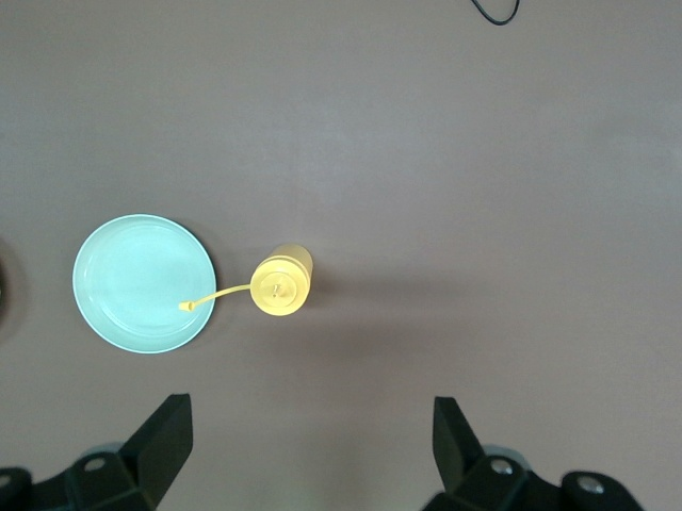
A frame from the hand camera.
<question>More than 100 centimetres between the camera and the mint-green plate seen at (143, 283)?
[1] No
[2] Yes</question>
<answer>1</answer>
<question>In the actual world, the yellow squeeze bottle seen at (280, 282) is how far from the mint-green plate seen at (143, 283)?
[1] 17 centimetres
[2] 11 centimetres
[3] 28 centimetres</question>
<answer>3</answer>
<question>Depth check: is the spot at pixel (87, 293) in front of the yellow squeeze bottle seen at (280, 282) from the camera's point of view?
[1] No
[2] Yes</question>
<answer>1</answer>
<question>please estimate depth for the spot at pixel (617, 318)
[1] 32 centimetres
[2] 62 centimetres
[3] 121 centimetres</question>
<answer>2</answer>
